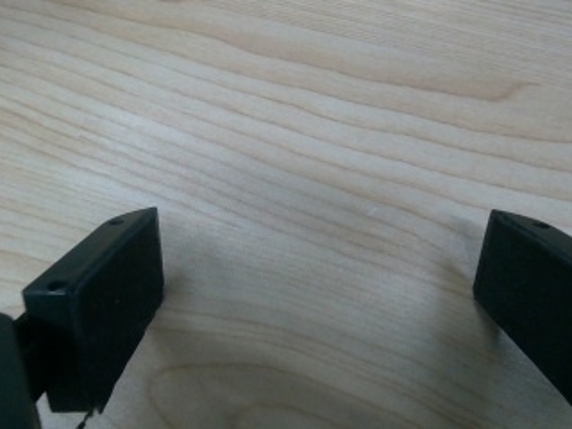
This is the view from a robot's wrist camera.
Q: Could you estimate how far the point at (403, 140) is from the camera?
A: approx. 124 millimetres
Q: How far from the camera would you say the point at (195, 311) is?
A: approx. 100 millimetres
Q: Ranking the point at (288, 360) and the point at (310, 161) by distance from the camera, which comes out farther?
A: the point at (310, 161)
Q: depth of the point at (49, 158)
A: approx. 121 millimetres
